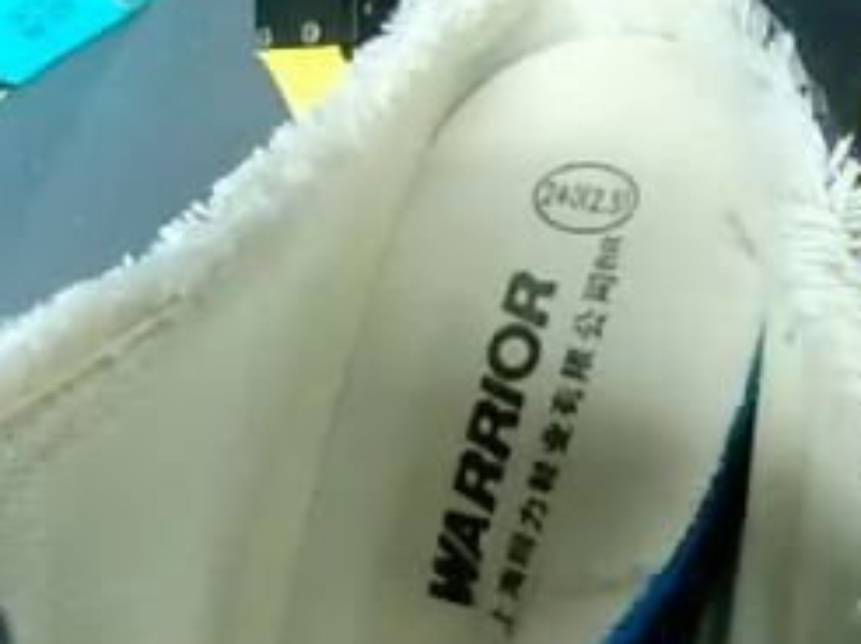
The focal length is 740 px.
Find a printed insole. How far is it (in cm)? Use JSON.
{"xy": [544, 397], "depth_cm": 9.9}
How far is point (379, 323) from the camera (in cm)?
10.2
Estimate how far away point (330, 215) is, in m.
0.093
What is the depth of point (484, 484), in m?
0.101
